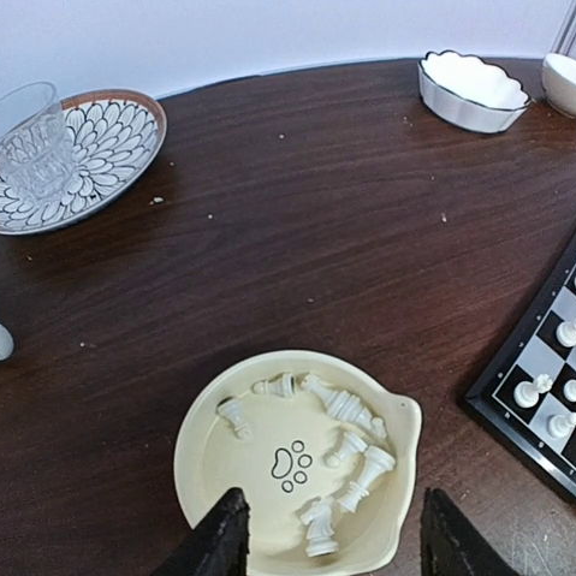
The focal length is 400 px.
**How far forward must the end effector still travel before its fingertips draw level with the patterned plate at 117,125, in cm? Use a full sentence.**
Along the gripper's pointing direction, the patterned plate at 117,125 lies ahead of the fingertips by 33.6cm.

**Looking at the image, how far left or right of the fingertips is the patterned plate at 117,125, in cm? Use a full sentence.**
Centering the tool tip on the patterned plate at 117,125 calls for a sideways translation of 23.0cm to the left.

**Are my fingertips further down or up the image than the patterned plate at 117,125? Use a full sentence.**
The fingertips are further down in the image.

